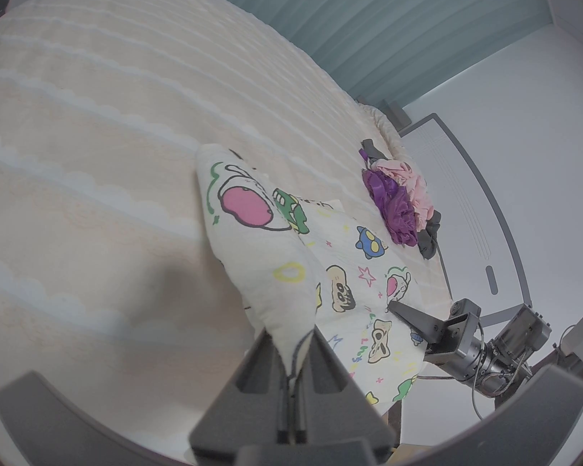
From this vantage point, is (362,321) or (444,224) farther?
(444,224)

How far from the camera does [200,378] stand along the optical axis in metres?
0.095

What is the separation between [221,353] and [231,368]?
0.045 feet

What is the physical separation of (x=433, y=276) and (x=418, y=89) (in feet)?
5.267

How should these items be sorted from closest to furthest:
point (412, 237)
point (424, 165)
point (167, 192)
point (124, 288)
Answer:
1. point (124, 288)
2. point (167, 192)
3. point (412, 237)
4. point (424, 165)

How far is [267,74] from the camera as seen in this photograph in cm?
32.9

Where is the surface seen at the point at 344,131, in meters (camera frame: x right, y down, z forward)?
(0.163, -0.309, 0.511)

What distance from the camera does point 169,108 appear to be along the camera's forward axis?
14.7cm

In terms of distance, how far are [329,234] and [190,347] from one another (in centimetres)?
14.6

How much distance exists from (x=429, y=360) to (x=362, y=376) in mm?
116

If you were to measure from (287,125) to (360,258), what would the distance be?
0.247 meters

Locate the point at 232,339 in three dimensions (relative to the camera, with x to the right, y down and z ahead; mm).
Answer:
(-42, 78, 121)

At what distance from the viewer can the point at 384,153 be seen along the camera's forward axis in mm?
807

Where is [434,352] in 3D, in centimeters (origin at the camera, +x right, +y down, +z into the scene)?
(16.5, 14.0, 16.0)

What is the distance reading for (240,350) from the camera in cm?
12.2

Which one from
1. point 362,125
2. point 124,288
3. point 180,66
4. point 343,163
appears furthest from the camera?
point 362,125

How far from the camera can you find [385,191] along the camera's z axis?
43.6 centimetres

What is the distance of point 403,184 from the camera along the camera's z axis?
48.7 cm

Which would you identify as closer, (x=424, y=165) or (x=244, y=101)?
(x=244, y=101)

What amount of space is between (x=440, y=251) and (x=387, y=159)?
74.1 centimetres

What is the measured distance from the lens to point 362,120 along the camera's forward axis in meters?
0.803

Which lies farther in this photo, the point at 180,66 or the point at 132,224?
the point at 180,66

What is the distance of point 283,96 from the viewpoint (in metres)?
0.331
